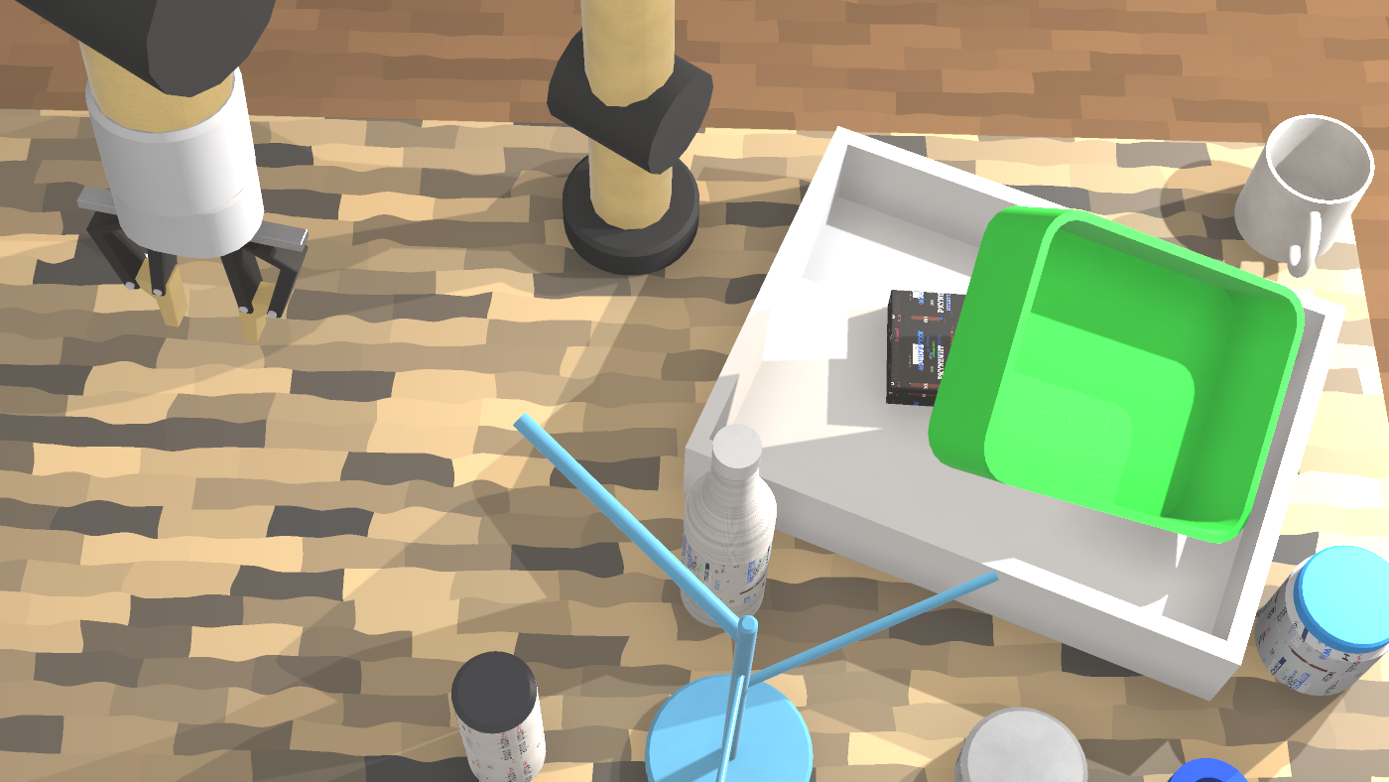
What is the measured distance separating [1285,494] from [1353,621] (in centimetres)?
10.6

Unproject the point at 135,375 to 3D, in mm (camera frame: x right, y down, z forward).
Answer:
(-419, -12, 1390)

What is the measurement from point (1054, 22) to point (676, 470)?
4.996ft

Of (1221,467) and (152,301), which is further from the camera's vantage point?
(152,301)

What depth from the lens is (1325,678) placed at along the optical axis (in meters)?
1.260

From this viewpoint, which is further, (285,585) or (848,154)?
(848,154)

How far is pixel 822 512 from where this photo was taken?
1289 mm

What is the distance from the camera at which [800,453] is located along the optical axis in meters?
1.371

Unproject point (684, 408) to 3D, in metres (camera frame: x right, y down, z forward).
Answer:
(-0.008, 0.013, 1.389)

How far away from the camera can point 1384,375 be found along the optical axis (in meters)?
2.407

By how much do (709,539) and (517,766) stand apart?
196mm

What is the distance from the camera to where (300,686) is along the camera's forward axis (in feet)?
4.201

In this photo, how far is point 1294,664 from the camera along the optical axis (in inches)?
49.82

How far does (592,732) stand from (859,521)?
23.4 cm

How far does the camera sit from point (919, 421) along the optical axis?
4.548 feet

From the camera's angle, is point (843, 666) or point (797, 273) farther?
point (797, 273)

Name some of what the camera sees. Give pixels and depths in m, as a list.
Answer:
- jar (1326, 621): 1.221 m
- bin (1116, 372): 1.313 m

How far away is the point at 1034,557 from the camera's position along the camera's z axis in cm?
133.7
